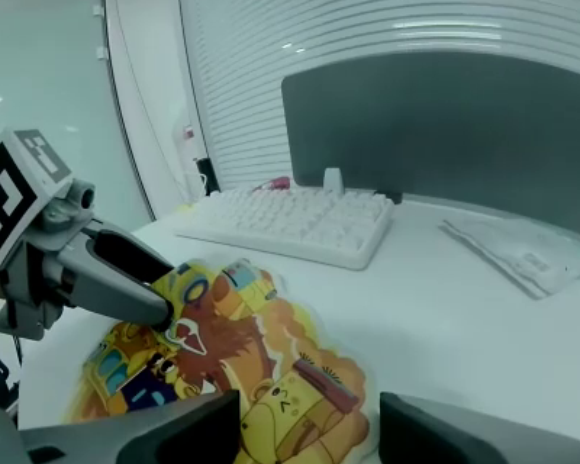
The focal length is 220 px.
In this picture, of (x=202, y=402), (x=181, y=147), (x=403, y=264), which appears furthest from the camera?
(x=181, y=147)

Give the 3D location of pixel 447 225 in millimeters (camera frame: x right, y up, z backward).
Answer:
(209, 18, -258)

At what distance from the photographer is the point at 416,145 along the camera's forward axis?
34.1 centimetres

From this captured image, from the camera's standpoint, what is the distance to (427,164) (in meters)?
0.341

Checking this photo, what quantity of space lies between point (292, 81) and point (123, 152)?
135.8 centimetres

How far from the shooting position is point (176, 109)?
1.666m

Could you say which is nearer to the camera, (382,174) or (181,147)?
(382,174)

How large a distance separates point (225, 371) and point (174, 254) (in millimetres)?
250

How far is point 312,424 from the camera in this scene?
0.256 ft

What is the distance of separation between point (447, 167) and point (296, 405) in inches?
15.74

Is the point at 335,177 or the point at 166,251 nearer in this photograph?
the point at 166,251

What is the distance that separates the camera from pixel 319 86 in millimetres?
402

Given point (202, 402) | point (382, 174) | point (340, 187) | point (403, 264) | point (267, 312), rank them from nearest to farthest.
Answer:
point (202, 402) < point (267, 312) < point (403, 264) < point (382, 174) < point (340, 187)

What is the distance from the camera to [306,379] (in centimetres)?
10.3

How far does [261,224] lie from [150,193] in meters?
1.494

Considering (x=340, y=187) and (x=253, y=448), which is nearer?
(x=253, y=448)

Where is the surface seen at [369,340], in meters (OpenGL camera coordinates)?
(0.052, -0.069, -0.125)

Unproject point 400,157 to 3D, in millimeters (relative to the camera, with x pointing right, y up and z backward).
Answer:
(192, 139, -366)

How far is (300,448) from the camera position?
6.7 cm

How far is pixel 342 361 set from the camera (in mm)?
112

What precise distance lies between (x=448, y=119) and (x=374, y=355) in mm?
370

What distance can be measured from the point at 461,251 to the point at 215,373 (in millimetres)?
269

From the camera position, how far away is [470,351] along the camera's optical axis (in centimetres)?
9.9
